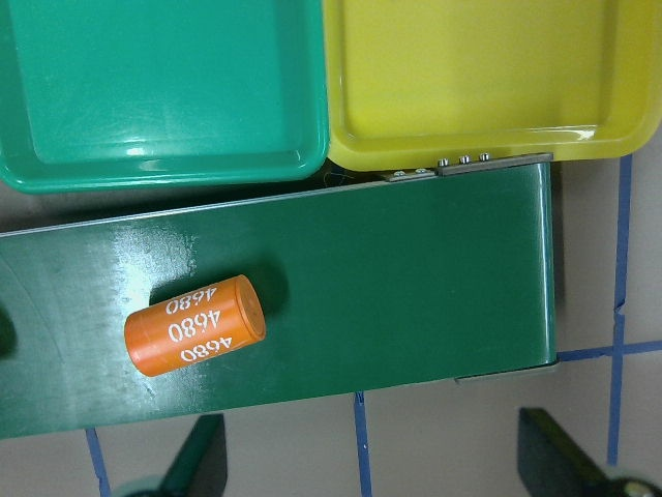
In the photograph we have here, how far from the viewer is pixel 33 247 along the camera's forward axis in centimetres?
32.8

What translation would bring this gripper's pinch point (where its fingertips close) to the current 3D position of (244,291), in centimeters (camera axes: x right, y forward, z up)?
(-7.0, 15.6, 3.0)

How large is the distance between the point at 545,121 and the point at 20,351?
1.423 ft

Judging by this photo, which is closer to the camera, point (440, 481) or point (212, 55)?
point (212, 55)

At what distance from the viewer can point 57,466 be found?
443mm

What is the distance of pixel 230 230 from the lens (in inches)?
12.97

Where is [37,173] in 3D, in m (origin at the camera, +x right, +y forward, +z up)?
(-0.226, 0.367, 0.057)

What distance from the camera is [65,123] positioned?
371 mm

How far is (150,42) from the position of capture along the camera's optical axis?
1.178ft

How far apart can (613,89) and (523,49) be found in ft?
0.257

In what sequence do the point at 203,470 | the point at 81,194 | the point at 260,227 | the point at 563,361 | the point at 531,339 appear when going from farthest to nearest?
the point at 563,361
the point at 81,194
the point at 531,339
the point at 260,227
the point at 203,470

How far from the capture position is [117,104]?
369 millimetres

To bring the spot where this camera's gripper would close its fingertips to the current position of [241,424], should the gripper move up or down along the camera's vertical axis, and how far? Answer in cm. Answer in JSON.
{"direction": "down", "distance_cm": 10.2}

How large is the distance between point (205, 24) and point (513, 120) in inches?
9.79

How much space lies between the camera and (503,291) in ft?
1.129

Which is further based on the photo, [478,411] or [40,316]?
[478,411]

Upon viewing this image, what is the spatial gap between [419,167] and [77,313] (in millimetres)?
269

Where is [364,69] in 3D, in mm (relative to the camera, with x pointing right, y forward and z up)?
(24, 371, 138)

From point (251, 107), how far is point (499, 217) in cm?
20.1

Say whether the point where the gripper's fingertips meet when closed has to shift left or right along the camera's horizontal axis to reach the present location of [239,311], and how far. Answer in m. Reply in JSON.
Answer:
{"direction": "left", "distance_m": 0.071}

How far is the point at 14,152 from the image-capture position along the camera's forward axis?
0.363m

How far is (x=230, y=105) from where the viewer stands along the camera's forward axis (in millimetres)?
370

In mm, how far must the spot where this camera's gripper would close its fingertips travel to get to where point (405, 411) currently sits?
301

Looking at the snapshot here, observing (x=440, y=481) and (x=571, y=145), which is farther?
(x=440, y=481)

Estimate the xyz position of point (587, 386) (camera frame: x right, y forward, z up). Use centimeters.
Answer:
(23.4, 44.2, -12.7)

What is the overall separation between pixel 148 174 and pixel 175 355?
139 mm

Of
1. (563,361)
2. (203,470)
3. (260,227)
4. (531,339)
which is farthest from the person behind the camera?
(563,361)
